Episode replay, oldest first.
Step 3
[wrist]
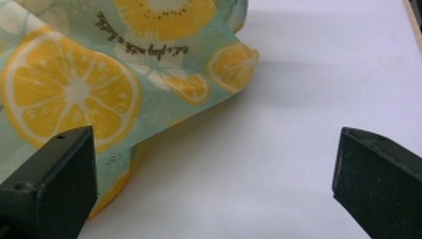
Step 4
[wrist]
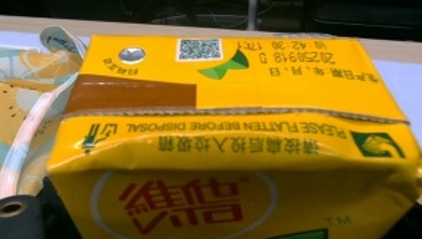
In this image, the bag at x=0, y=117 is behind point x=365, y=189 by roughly 3.1 in.
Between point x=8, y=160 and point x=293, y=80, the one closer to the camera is point x=293, y=80.
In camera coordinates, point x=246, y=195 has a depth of 2.4 in.
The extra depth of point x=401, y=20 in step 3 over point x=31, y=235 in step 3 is 8.4 in.
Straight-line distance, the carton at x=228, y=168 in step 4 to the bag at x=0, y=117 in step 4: 5.2 in.
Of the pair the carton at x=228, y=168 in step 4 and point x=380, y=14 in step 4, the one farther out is point x=380, y=14 in step 4.
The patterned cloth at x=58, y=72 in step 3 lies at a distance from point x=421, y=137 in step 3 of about 7.6 in.
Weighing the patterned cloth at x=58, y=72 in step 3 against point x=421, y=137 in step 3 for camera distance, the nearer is the patterned cloth at x=58, y=72 in step 3.
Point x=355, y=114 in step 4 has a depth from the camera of 2.5 in.
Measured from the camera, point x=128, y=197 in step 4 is 2.4 in away.
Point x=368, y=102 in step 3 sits 8.3 in from the camera.
